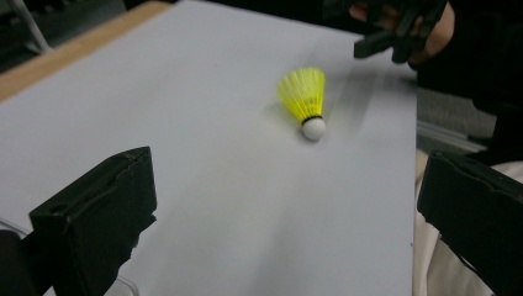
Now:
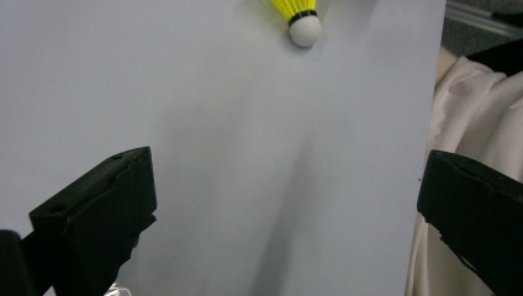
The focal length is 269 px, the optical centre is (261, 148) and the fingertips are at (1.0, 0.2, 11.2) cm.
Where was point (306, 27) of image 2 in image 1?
[314, 126]
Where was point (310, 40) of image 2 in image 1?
[317, 135]
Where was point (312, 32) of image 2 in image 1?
[319, 129]
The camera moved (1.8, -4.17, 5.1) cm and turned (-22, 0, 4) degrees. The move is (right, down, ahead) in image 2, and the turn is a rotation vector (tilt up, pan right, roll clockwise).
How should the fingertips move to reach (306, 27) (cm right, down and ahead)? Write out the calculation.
In image 1: (314, 126)
Lens distortion: small
Corrected for the turn = (314, 126) rotated by (22, 0, -4) degrees = (314, 9)
Shift in y = 9 - 27 = -18 px
Pixels from centre = 9 - 148 = -139 px
Depth = (focal length * move down - pixels from centre * move ahead) / shift = (269 * (-4.17) - (-139) * 5.1) / (-18) = (-1121.73 - (-708.9)) / (-18) = -412.83 / (-18) = 22.9 cm
Right of the camera = (x - centre x) * depth / focal length = (306 - 261) * 22.9 / 269 = 3.8 cm
Down from the camera = (y - centre y) * depth / focal length = (27 - 148) * 22.9 / 269 = -10.3 cm
From the fingertips = (right, down, depth) - fingertips = (3.8, -10.3, 22.9) - (1.0, 0.2, 11.2) = (2.8, -10.5, 11.7) cm
If I closed now, would that point be between the fingertips? no
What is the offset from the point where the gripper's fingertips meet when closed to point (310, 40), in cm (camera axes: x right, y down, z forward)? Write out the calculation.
In image 1: (317, 135)
Lens distortion: small, but the parallax is too slight for a reliable depth
Depth by eye ≈ 23.2 cm
Right of the camera = (x - centre x) * depth / focal length = (310 - 261) * 23.2 / 269 = 4.2 cm
Down from the camera = (y - centre y) * depth / focal length = (40 - 148) * 23.2 / 269 = -9.3 cm
From the fingertips = (right, down, depth) - fingertips = (4.2, -9.3, 23.2) - (1.0, 0.2, 11.2) = (3.2, -9.5, 12.0) cm
If I closed now, would that point be between the fingertips? no
